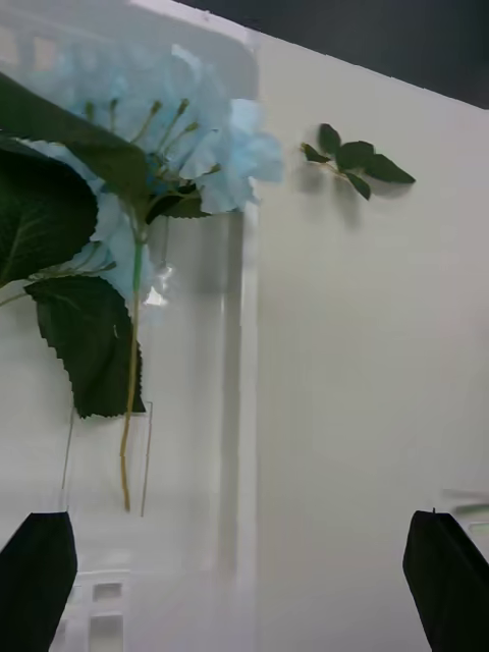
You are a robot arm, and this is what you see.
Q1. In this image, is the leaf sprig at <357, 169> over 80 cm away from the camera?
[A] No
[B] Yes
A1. A

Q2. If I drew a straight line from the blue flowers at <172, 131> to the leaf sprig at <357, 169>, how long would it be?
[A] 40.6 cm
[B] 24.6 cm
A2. B

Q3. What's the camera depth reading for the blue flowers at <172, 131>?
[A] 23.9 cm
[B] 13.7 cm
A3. A

